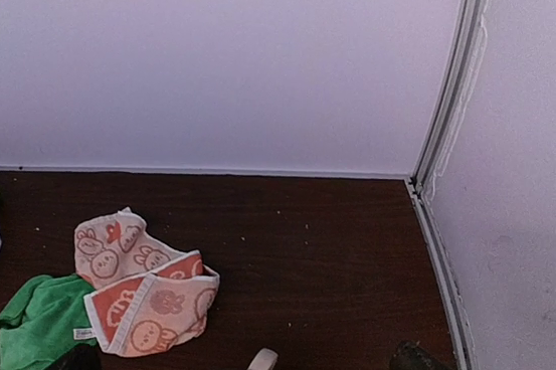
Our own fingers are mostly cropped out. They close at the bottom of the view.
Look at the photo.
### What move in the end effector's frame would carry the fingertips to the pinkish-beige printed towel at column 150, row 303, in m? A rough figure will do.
left by 0.13 m; down by 0.25 m; forward by 0.29 m

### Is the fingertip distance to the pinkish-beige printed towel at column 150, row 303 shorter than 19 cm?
no

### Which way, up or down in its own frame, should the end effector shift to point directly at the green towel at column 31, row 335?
down

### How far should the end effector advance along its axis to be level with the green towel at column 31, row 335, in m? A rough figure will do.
roughly 0.20 m

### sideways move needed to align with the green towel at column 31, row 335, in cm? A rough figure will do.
left by 29 cm

